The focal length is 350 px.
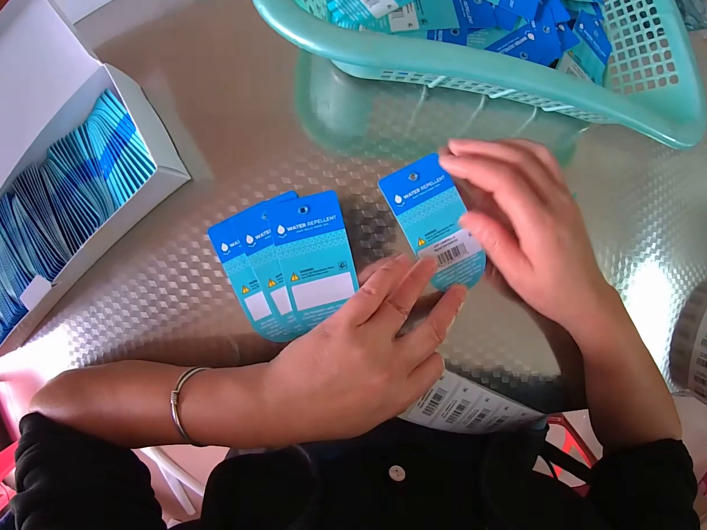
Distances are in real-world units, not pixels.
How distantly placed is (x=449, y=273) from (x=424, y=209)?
0.047 metres

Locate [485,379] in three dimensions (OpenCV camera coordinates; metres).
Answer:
(0.103, 0.086, 0.250)

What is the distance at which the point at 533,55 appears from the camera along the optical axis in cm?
19.0

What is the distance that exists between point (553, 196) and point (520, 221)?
0.027m

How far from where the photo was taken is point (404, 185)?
0.233m

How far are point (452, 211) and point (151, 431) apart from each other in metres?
0.252

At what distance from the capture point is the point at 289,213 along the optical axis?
0.226 metres

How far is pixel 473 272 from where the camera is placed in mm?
241

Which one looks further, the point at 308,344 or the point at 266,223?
the point at 266,223

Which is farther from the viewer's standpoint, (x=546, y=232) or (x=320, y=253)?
(x=320, y=253)

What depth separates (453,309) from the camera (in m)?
0.224

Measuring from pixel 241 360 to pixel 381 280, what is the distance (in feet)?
0.391

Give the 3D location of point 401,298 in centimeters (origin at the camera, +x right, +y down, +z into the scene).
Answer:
(3.0, 2.1, 22.0)

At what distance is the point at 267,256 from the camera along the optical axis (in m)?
0.228

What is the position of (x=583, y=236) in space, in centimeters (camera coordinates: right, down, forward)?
(14.3, -1.9, 18.6)

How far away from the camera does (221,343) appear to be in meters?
0.241

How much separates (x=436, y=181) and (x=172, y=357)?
9.18 inches

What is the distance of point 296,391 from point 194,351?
0.103m

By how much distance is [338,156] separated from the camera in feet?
1.071

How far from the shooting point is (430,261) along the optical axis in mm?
234
